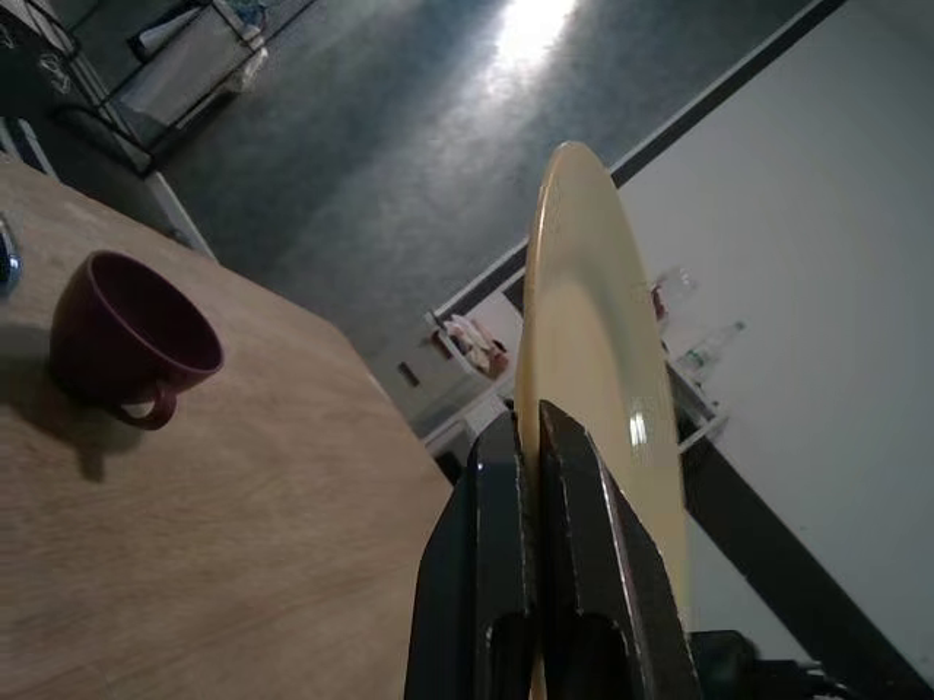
Width-wise, the dark red cup @ x=129, y=339 comes in at 0.084 metres.
The actual distance between the plate @ x=591, y=379 and the dark red cup @ x=129, y=339 is close to 0.259 metres.
Looking through the camera, the dark red cup @ x=129, y=339 is about 0.319 metres away.
